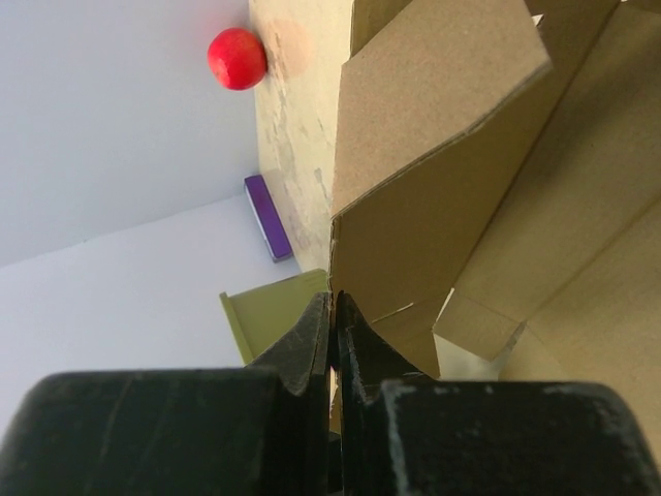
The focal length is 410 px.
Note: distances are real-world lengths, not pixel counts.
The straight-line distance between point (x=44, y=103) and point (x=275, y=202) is 41cm.
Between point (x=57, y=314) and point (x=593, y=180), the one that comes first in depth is point (x=593, y=180).
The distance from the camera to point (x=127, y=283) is 81cm.
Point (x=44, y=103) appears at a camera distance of 53cm.
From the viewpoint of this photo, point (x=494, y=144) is 16cm away.
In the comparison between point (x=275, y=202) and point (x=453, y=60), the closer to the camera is point (x=453, y=60).
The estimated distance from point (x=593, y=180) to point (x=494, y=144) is 4cm.
